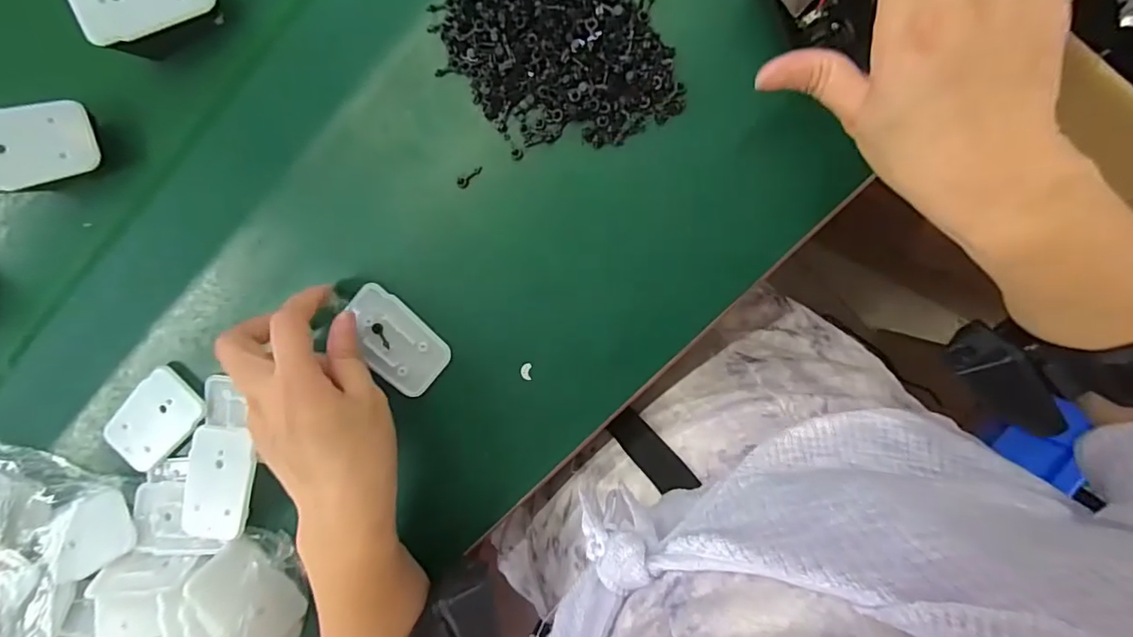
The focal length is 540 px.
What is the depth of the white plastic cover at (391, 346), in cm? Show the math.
Edge pixels: (350, 300), (435, 380)
Real size ≈ 7.2 cm
Apparent size = √((435 − 350)² + (380 − 300)²) = 117 px
Distance from the camera = focal length × real size / apparent size = 540 × 7.2 / 117 = 33.2 cm
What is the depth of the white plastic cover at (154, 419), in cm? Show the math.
Edge pixels: (119, 454), (189, 384)
Real size ≈ 6.6 cm
Apparent size = √((189 − 119)² + (454 − 384)²) = 99 px
Distance from the camera = focal length × real size / apparent size = 540 × 6.6 / 99 = 36.0 cm
